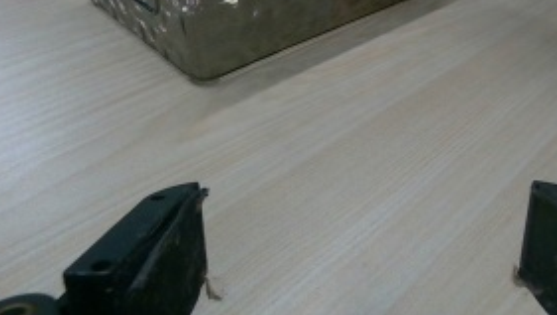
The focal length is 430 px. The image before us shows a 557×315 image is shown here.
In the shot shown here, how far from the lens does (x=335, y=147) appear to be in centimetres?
23.0

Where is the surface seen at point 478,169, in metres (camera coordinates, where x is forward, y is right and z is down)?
(0.219, 0.107, 0.006)

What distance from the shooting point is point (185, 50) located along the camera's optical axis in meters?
0.258

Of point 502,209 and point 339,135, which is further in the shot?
point 339,135

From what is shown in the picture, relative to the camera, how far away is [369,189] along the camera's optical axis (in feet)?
0.683

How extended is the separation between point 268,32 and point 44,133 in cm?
13.7

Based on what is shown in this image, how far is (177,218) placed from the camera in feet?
0.284

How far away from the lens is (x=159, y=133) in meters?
0.237

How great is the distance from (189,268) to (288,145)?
0.144 meters

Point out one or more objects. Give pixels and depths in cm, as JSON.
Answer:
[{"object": "bin", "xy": [238, 6], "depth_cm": 24.9}]

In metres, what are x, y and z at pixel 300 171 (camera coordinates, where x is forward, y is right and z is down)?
(0.217, 0.011, 0.007)

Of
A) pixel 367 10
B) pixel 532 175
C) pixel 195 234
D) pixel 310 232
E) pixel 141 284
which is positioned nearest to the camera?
pixel 141 284

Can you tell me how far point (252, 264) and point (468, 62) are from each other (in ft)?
0.724

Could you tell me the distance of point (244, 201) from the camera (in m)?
0.203

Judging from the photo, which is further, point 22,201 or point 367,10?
point 367,10

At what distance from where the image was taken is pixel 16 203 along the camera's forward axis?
7.94 inches

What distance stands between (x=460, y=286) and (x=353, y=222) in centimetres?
5.3

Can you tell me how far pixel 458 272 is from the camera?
0.569 ft
